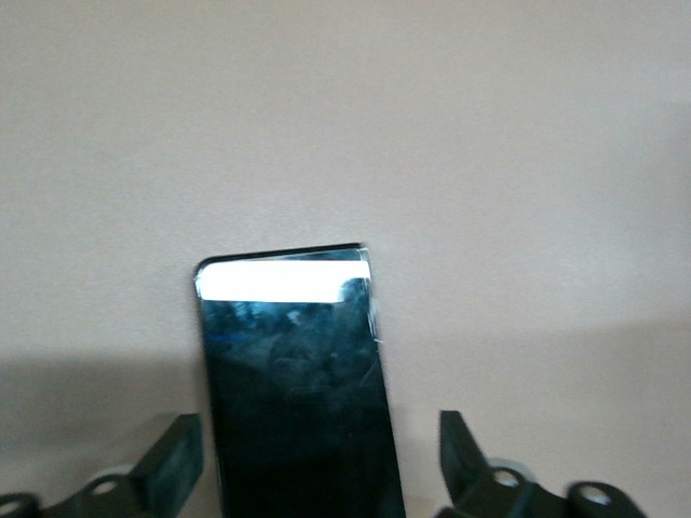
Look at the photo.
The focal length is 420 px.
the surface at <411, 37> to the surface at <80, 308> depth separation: 6 cm
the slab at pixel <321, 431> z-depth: 17 cm
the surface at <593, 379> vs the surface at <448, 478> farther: the surface at <593, 379>
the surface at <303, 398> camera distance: 17 cm
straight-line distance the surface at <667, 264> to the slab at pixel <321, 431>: 24 cm
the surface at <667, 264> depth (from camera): 26 cm
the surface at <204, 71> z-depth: 19 cm
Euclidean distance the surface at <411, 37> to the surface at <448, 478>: 21 cm
